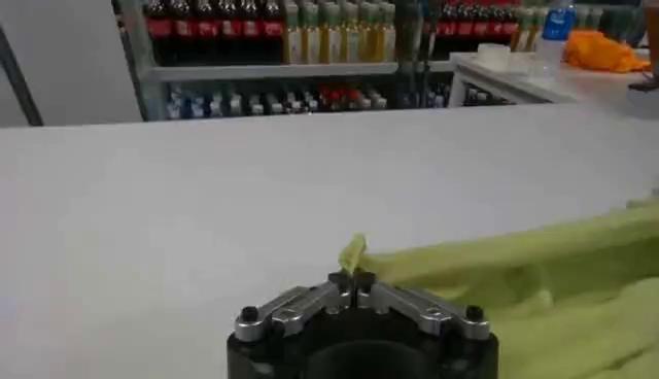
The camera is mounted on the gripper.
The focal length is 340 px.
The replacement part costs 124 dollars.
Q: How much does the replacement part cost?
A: The replacement part costs 124 dollars.
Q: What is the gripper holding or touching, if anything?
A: The edge of a yellow-green cloth
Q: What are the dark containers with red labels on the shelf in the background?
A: They are bottles of a dark drink, which looks like cola.
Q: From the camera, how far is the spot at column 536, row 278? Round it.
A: The spot at column 536, row 278 sits 0.26 m from the camera.
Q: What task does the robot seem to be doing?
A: Handling or folding a cloth
